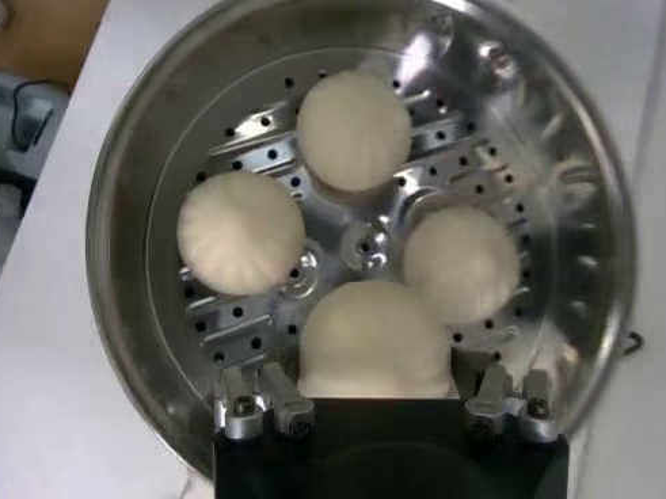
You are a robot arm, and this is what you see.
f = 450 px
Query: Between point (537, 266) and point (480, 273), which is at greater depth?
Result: point (537, 266)
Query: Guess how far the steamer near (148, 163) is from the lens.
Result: 10.5 inches
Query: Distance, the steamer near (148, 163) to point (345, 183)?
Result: 4.7 inches
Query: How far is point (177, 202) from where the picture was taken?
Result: 11.6 inches
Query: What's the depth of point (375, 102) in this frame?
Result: 10.9 inches
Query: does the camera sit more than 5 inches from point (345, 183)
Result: yes
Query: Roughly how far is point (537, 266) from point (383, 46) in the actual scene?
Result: 7.5 inches
